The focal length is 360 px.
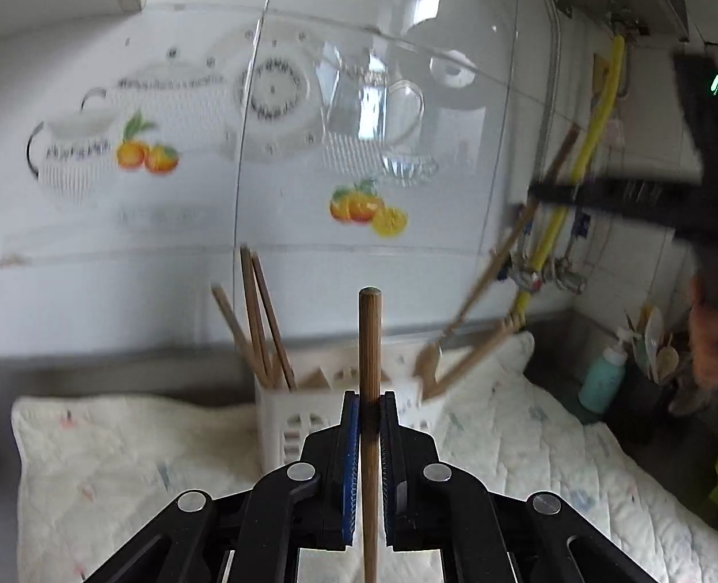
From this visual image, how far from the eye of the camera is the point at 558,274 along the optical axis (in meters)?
0.542

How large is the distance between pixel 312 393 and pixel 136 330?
0.215m

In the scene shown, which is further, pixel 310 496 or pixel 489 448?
pixel 489 448

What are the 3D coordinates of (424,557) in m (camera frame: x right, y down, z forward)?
(0.060, 0.253, 0.265)

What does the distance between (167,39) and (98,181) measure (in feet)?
0.486

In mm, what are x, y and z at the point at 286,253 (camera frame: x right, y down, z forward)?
(-78, -41, 375)

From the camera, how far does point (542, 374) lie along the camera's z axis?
2.036ft

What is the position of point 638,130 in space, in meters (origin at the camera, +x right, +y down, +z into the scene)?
(0.534, -0.324, 0.475)

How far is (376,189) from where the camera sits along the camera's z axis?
0.390 meters

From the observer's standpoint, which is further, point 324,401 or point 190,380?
point 190,380

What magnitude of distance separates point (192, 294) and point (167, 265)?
4.2cm

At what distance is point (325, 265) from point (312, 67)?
0.218 meters

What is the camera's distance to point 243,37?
0.265m

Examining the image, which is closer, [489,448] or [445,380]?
[445,380]

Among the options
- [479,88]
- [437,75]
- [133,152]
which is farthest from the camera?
[479,88]

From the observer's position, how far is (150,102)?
25.5cm

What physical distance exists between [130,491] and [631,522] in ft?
1.938

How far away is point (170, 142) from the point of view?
0.280 meters

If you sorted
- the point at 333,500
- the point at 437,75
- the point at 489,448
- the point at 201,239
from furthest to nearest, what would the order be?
1. the point at 489,448
2. the point at 437,75
3. the point at 201,239
4. the point at 333,500

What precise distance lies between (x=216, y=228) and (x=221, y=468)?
0.257 metres

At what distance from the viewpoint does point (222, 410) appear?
349mm

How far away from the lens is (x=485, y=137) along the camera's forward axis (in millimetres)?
423

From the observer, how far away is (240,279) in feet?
1.195
